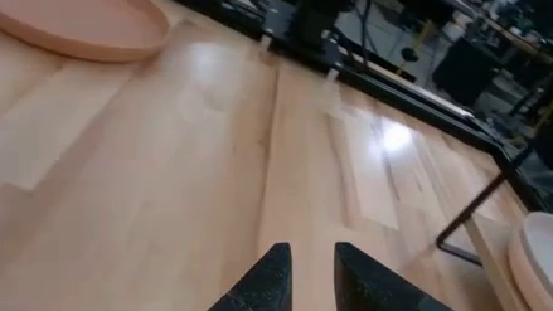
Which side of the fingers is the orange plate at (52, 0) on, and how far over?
0.237 meters left
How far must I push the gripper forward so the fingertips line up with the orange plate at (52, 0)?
0.345 meters
